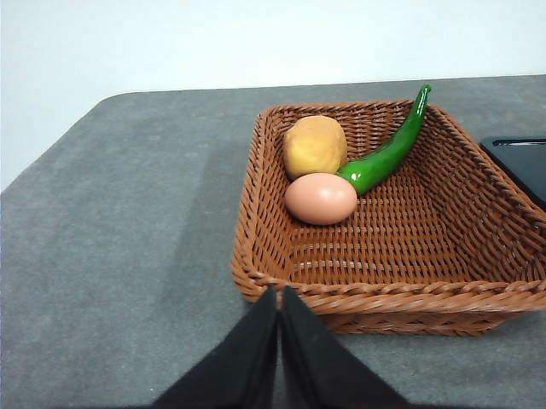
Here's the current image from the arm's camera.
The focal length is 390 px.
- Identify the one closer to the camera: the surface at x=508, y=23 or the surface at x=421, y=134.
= surface at x=421, y=134
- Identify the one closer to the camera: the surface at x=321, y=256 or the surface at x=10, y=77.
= surface at x=321, y=256
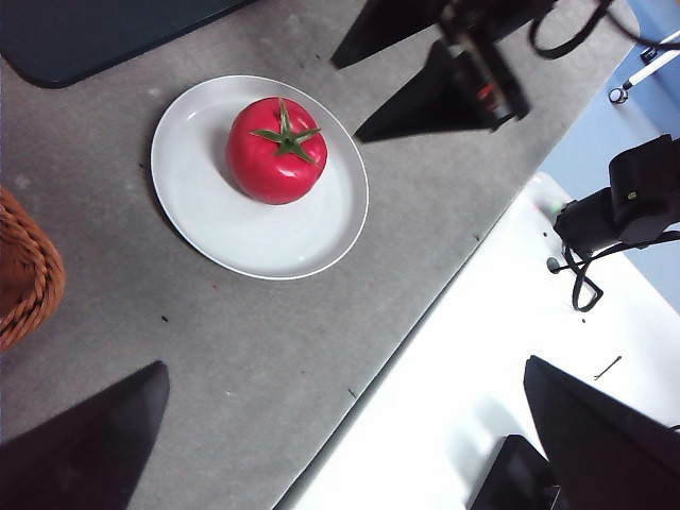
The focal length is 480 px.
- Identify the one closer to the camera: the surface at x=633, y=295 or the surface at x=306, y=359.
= surface at x=306, y=359
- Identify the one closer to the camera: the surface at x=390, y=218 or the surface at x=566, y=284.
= surface at x=390, y=218
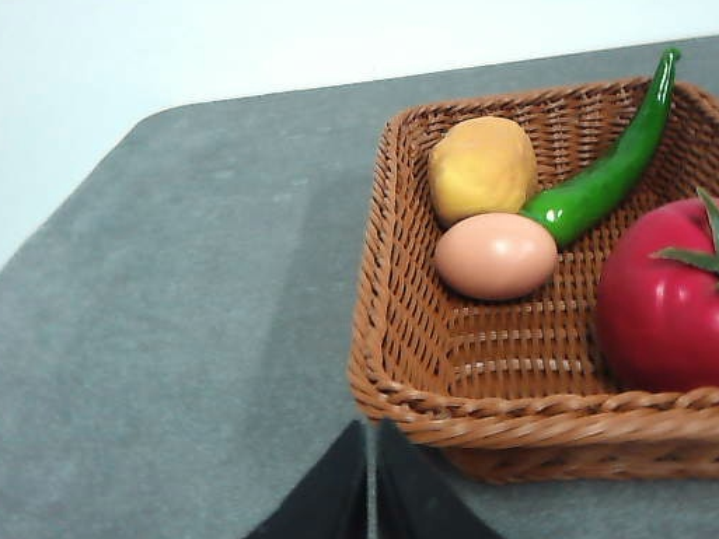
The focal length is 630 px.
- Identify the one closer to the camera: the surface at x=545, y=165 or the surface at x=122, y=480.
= surface at x=122, y=480
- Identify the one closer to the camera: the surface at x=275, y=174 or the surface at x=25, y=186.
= surface at x=275, y=174
